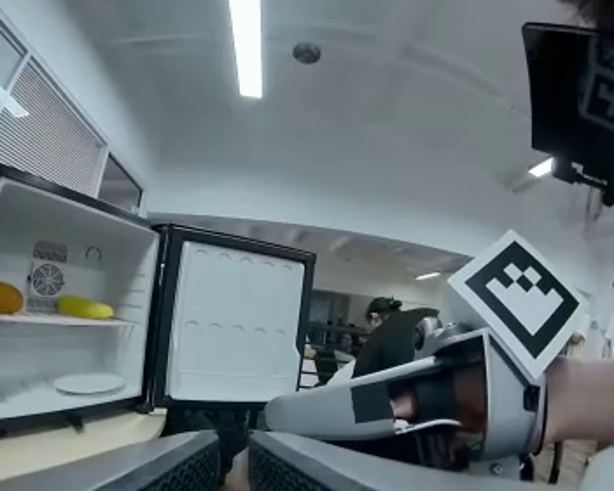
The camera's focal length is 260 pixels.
Operator: How far does the orange fruit @ (2, 299) lie from the point of view of this shot?
Robot: about 0.273 m
Operator: What depth does the camera see the point at (357, 462) at?
Robot: about 0.069 m
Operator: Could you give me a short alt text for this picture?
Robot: Open mini fridge seen from a gripper camera
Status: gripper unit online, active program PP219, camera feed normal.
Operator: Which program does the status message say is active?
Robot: The active program is PP219.
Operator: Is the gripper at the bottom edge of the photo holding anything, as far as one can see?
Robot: Nothing clearly visible
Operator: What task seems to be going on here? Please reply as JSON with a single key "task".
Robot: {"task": "using hand-held grippers at an open mini fridge, perhaps to put in or take out items"}
